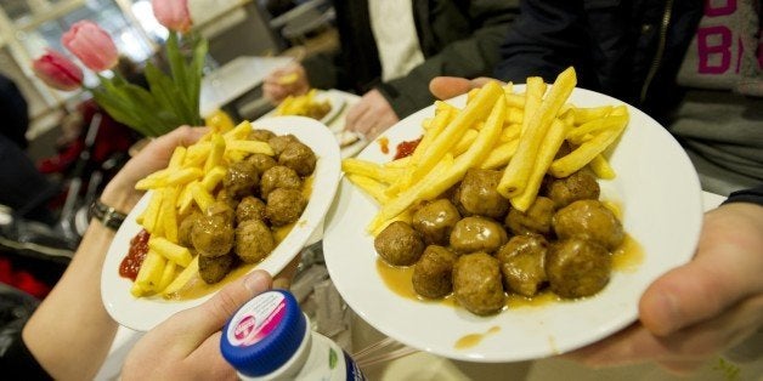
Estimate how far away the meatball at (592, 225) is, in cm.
29.2
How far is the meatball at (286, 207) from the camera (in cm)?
41.7
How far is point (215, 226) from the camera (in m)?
0.390
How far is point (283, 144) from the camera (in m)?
0.484
